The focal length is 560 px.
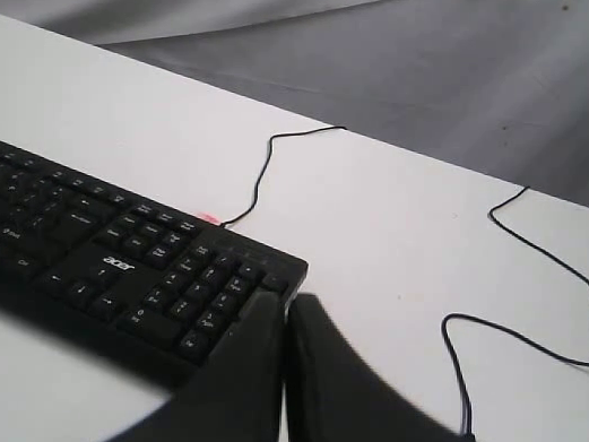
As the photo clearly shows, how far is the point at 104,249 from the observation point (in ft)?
1.265

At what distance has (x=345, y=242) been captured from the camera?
1.630ft

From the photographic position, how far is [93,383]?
1.047ft

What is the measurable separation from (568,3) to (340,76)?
462 millimetres

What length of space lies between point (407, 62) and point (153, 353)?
3.377 feet

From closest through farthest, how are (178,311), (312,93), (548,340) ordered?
(178,311), (548,340), (312,93)

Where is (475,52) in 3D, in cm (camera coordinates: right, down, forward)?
(37.3, -34.8, 116.0)

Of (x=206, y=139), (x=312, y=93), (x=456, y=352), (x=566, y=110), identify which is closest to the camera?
(x=456, y=352)

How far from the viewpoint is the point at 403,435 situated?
0.065 metres

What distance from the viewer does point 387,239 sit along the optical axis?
1.688 ft

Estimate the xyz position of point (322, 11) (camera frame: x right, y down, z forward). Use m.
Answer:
(0.061, -0.454, 1.203)

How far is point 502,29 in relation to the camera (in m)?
1.127

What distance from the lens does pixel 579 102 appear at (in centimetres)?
115.2

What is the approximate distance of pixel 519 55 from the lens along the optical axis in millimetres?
1141

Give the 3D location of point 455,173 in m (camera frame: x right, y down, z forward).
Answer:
(0.190, -0.057, 0.668)

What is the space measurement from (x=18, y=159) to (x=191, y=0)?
935 mm

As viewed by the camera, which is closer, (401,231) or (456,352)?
(456,352)

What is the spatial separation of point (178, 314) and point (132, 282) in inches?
1.69

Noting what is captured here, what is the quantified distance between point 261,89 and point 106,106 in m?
0.742

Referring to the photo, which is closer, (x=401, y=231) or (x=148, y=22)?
(x=401, y=231)

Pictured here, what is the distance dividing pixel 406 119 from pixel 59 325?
3.441ft

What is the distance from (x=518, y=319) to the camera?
1.492ft

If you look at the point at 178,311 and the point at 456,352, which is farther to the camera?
the point at 456,352
